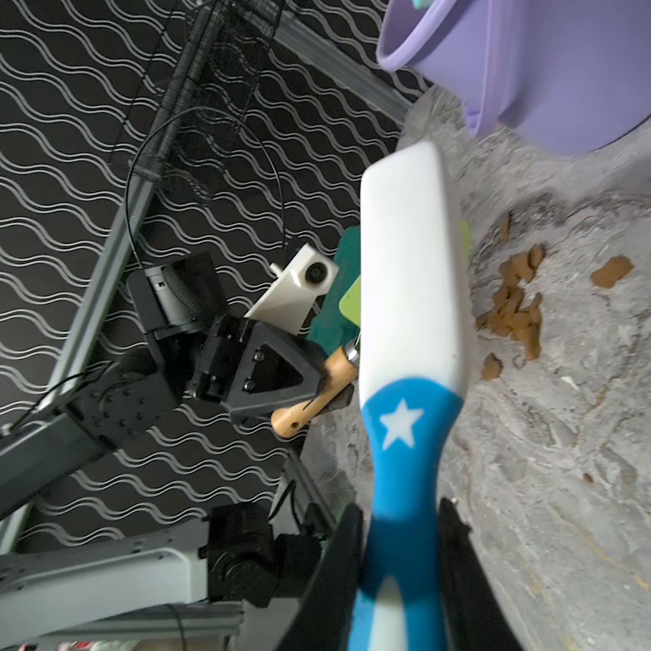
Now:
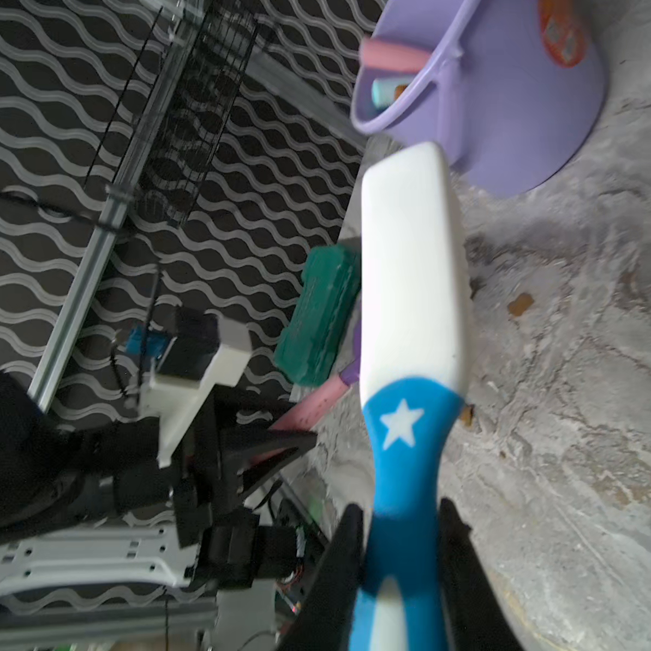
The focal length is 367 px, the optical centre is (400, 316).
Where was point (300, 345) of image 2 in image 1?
[331, 334]
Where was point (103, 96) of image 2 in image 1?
[130, 68]
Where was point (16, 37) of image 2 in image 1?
[44, 11]
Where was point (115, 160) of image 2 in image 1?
[142, 135]
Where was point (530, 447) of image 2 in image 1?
[633, 471]
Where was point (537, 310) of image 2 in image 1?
[639, 278]
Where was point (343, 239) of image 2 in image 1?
hidden
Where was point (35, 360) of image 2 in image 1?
[61, 343]
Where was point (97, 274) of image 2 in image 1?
[122, 255]
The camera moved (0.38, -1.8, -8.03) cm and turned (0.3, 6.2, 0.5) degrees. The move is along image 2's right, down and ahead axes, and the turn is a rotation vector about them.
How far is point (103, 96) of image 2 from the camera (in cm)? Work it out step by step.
Match in image 1: (130, 68)
Lens distortion: small, but non-square pixels can throw off triangulation
Depth ≈ 62.7 cm
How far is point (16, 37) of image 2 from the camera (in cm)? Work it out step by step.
Match in image 1: (44, 11)
Lens distortion: small, but non-square pixels can throw off triangulation
Depth ≈ 56.8 cm
